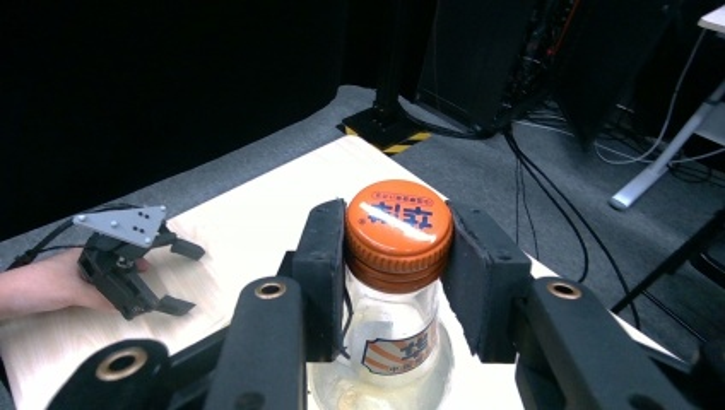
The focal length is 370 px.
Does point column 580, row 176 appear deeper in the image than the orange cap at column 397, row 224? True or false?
True.
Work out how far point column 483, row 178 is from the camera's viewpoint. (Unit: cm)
164.5 cm.
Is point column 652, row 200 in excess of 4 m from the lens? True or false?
False.
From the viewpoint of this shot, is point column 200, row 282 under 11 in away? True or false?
False.
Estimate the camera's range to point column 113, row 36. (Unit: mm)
933 mm.
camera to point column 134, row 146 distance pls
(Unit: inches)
44.1 in.
